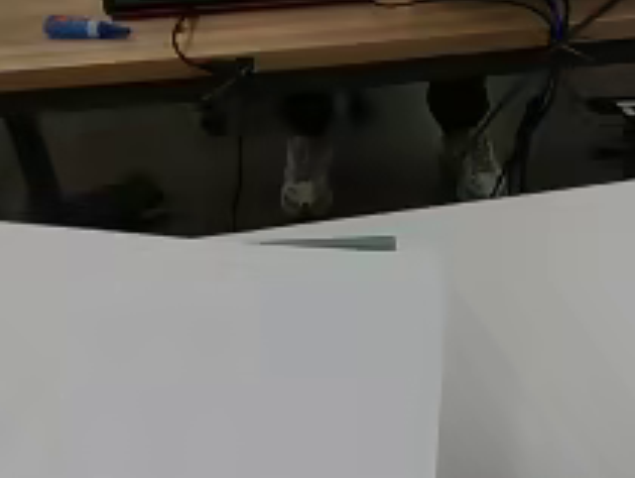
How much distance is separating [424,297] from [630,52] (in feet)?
3.120

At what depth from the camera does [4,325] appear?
411 mm

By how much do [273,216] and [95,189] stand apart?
0.416 meters

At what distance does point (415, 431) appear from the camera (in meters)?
0.369

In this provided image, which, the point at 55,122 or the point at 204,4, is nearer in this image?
the point at 204,4

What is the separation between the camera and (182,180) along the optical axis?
2.090 meters

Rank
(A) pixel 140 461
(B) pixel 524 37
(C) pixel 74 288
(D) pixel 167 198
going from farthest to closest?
(D) pixel 167 198 → (B) pixel 524 37 → (C) pixel 74 288 → (A) pixel 140 461

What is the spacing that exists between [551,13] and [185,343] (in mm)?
967

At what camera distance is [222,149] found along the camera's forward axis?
2.170m

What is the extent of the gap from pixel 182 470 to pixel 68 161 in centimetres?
189.6

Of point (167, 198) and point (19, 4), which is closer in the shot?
point (19, 4)

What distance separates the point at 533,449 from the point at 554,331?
0.101 metres

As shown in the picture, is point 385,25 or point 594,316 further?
point 385,25

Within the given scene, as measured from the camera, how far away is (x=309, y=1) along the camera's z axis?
50.03 inches

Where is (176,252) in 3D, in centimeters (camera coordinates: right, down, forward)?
(-6.6, 0.7, 43.8)

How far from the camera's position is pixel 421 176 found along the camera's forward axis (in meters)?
2.062

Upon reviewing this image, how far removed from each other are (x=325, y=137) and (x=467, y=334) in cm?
149.0

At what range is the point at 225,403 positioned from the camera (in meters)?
0.381

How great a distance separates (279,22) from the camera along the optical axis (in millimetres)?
1248

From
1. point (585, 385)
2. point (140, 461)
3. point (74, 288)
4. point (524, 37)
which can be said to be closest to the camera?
point (140, 461)

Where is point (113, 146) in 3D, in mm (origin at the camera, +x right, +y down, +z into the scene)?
(-479, -217, 2199)

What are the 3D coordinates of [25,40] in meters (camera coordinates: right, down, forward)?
(-0.382, -0.260, 1.240)

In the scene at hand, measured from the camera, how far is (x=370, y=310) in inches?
16.35
